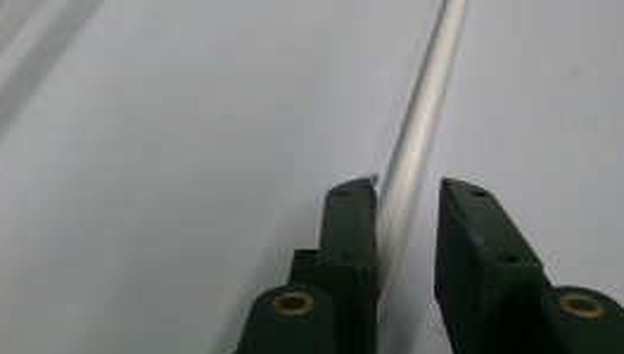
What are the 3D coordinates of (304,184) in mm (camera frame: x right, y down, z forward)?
(-1, 2, 134)

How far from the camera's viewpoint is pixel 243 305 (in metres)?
0.122

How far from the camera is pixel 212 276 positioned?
12.5cm

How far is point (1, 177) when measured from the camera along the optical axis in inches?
5.39

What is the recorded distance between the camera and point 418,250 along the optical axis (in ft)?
0.340

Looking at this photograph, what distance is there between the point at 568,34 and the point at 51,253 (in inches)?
6.10

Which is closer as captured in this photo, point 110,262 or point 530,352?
point 530,352

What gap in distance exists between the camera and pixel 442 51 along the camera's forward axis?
0.150 meters

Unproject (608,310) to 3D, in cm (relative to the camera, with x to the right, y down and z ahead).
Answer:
(3.9, 1.8, 6.4)

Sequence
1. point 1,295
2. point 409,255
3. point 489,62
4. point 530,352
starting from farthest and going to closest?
point 489,62, point 1,295, point 409,255, point 530,352

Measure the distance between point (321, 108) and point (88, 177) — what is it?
6.2 centimetres

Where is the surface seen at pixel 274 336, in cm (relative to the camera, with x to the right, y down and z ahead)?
(-0.5, 2.0, 6.4)

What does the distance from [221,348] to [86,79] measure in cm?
8.3

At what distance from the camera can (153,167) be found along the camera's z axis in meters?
0.137

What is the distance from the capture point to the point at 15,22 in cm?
15.7

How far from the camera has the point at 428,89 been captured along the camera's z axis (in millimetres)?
144

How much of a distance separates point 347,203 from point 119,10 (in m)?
0.105

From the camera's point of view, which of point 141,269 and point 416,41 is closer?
point 141,269

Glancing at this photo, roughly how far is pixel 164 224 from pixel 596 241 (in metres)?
0.109

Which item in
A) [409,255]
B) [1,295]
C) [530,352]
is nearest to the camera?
[530,352]

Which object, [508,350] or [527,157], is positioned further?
[527,157]

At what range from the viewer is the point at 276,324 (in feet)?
0.215

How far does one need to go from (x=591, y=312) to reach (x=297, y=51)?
4.33 inches
